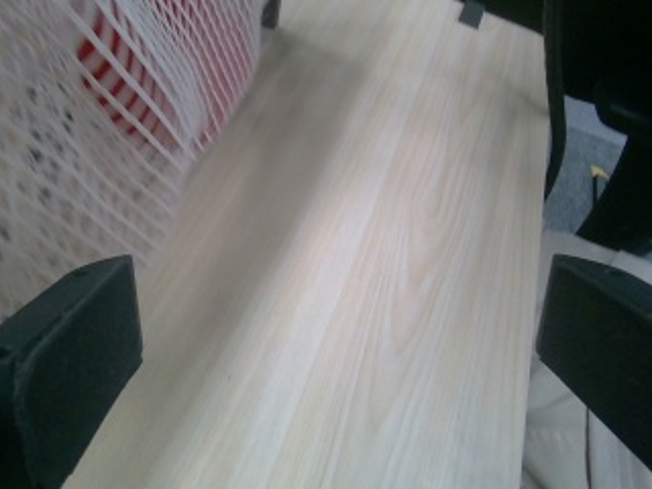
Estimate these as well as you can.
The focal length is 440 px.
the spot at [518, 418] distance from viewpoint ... 0.23 meters
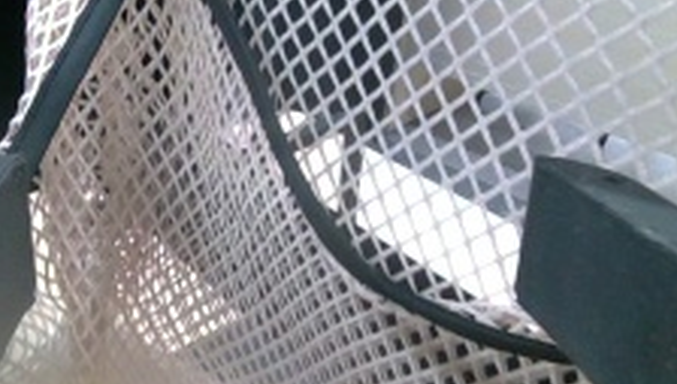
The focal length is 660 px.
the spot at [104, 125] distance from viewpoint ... 0.18 meters
